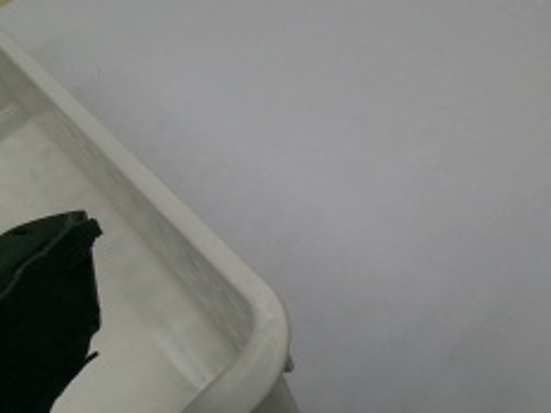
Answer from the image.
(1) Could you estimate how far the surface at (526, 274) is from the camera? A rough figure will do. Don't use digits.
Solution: eighteen centimetres
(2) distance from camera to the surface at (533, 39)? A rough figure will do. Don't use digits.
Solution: twenty-five centimetres
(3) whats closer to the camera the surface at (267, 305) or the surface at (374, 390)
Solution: the surface at (267, 305)
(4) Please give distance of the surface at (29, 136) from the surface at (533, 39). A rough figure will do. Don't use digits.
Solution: twenty-seven centimetres
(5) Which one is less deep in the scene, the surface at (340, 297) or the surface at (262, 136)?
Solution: the surface at (340, 297)
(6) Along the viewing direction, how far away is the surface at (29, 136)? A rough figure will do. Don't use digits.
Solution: thirty centimetres
